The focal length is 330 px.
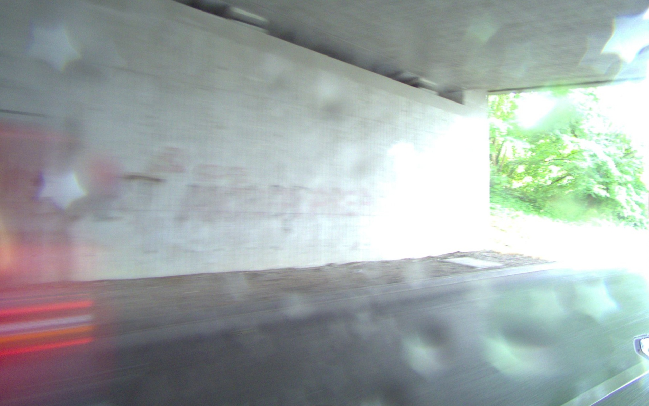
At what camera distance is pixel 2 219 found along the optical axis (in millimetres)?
1441

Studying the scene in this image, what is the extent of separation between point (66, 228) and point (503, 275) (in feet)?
25.3

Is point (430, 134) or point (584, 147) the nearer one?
point (430, 134)

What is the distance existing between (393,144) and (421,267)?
3386 mm

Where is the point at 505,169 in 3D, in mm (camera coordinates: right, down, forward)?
(11221, -2159, 20868)

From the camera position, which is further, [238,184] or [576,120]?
[576,120]

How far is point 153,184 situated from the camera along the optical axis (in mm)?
1793

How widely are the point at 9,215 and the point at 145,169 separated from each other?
58 cm

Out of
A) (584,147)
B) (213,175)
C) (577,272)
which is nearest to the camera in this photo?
(213,175)

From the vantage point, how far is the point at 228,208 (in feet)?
22.4

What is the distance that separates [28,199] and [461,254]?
958 centimetres

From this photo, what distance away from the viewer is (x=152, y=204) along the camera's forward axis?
69.6 inches

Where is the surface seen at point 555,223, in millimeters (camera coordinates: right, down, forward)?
(10363, 789, 15060)

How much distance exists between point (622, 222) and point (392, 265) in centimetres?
1653

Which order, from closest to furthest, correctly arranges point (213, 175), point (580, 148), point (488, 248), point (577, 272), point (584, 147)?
point (213, 175), point (577, 272), point (488, 248), point (584, 147), point (580, 148)

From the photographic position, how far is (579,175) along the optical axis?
1454cm

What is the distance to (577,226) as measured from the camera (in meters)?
15.2

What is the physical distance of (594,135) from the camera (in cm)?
1463

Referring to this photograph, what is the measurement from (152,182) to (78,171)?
13.0 inches

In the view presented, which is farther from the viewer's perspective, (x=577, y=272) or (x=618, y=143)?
(x=618, y=143)

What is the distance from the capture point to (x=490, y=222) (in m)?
14.0

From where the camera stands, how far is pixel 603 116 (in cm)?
1443

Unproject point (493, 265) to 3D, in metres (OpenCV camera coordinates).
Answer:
(3.86, 1.35, 7.75)
